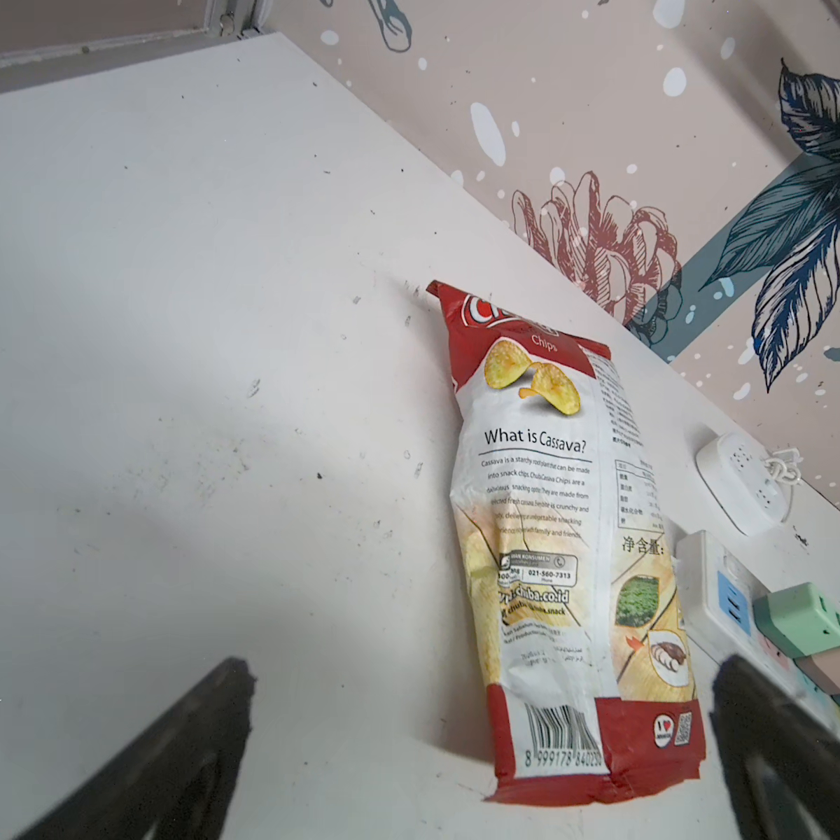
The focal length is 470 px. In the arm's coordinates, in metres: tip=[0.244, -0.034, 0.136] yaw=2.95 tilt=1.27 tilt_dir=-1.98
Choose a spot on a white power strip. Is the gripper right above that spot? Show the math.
White power strip: pixel (700, 575)
Spot straight below the gripper: (269, 769)
Error right in the image ≈ 0.276 m
Error up in the image ≈ 0.126 m
Image right, in the arm's axes = (cos(yaw), sin(yaw)) = (cos(2.95), sin(2.95)) = (-0.982, 0.190)
Image up, in the arm's axes = (-sin(yaw), cos(yaw)) = (-0.190, -0.982)
Move = error right · image right + error up · image up = 0.276 · (-0.982, 0.190) + 0.126 · (-0.190, -0.982) = (-0.295, -0.071) m
New position = tip + move = (0.244, -0.034) + (-0.295, -0.071) = (-0.051, -0.105) m
Distance to move = √((-0.295)² + (-0.071)²) = 0.303 m
Lined up (within 0.02 m)? 0.303 ≥ 0.02, so no
